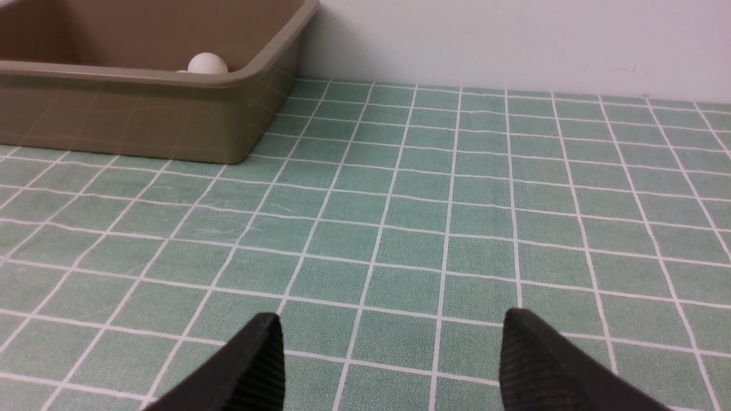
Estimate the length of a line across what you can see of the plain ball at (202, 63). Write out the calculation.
True size ≈ 3.5 cm
Edges: (189, 63), (225, 63)
Size in the image = 225 - 189 = 36 px
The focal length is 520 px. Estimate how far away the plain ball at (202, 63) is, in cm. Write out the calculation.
Distance = focal length · true size / size in the image = 520 · 3.5 / 36 = 50.6 cm
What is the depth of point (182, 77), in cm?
36.7
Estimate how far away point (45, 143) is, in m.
0.454
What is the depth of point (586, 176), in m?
0.436
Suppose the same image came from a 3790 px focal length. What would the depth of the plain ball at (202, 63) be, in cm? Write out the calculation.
Distance = focal length · true size / size in the image = 3790 · 3.5 / 36 = 368.5 cm
